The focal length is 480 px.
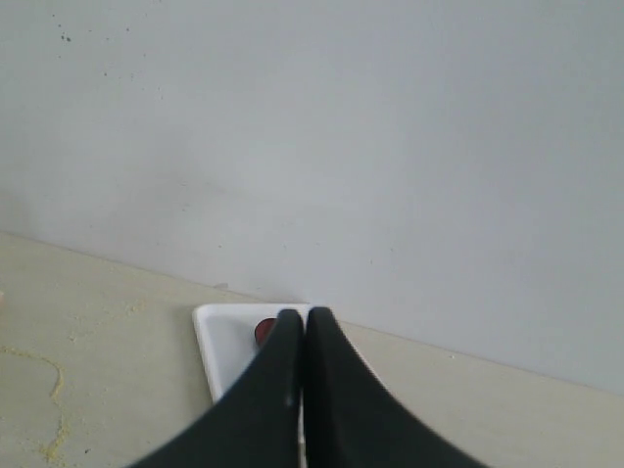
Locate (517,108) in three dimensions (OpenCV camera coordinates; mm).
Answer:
(248, -152, 581)

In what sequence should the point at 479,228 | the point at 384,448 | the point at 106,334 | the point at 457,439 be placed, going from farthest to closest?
the point at 479,228 > the point at 106,334 > the point at 457,439 > the point at 384,448

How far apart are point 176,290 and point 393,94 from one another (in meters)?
0.407

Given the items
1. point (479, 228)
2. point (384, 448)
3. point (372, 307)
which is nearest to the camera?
point (384, 448)

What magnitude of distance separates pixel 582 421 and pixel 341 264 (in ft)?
1.142

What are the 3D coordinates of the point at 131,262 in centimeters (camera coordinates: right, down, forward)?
(-28.1, 4.5, 75.7)

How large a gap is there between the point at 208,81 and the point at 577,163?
1.575 ft

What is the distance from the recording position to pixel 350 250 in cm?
68.2

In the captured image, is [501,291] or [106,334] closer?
[106,334]

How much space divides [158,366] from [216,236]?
0.769ft

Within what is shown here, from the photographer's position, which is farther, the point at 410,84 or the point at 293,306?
the point at 293,306

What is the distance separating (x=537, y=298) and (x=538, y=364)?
0.100m

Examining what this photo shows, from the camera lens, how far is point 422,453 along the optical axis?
0.215 ft

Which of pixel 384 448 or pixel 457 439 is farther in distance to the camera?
pixel 457 439

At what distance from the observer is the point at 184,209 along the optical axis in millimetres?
712

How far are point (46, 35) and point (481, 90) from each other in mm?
592

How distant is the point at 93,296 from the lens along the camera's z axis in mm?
644

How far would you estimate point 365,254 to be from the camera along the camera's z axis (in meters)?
0.679

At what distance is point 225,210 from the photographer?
700 mm

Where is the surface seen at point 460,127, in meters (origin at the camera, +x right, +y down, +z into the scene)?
(0.186, -0.133, 0.601)

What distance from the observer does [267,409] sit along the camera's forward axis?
0.076 m

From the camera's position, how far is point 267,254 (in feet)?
2.323

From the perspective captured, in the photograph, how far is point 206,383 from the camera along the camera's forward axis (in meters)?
0.517
